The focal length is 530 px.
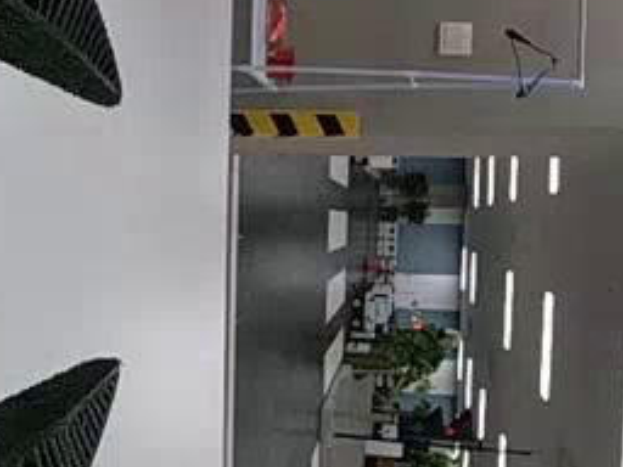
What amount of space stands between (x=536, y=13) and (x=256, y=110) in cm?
113.7

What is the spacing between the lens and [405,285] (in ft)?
36.744

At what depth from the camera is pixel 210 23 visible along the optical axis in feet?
1.825

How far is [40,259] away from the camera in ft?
1.046

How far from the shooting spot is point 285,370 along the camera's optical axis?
4.730m

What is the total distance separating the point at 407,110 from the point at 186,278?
1682 millimetres

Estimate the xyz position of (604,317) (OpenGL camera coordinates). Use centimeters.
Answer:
(254.1, -72.9, -447.4)

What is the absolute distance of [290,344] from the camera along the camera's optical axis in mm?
4845

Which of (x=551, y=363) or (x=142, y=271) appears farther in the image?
(x=551, y=363)

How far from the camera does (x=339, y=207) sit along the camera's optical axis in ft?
25.695

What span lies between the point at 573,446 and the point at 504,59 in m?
4.700

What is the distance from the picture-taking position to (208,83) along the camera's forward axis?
0.558m

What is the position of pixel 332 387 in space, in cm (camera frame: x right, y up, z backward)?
(29.9, -220.4, -751.7)

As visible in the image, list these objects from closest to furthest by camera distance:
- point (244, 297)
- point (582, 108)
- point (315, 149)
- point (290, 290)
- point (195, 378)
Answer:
point (195, 378) < point (582, 108) < point (315, 149) < point (244, 297) < point (290, 290)

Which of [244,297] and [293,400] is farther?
[293,400]

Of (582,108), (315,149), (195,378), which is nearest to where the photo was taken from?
(195,378)

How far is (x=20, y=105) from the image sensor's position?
0.297 m

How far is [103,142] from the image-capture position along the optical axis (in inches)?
14.89

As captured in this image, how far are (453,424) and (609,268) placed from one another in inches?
126.29

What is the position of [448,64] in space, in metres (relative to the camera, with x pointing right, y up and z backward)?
(0.530, 0.651, -2.008)

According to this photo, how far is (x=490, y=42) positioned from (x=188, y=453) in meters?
1.906

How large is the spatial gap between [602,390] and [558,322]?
4.672ft

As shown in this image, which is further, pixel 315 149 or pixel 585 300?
pixel 585 300
